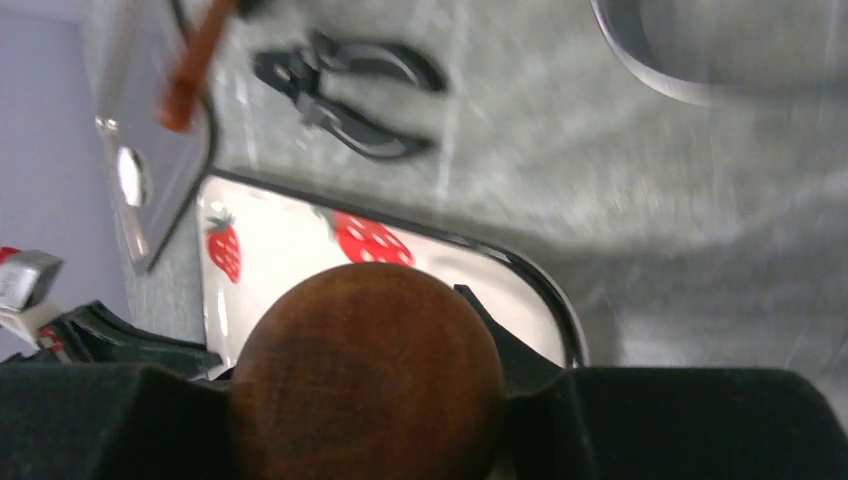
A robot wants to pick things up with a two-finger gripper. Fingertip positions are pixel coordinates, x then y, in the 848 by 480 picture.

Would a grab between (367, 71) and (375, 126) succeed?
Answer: No

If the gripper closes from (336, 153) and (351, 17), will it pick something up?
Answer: Yes

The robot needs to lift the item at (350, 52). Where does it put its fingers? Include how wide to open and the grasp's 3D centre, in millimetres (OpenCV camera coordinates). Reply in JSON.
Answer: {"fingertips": [[329, 9], [340, 164]], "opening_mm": 86, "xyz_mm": [-55, -85, 247]}

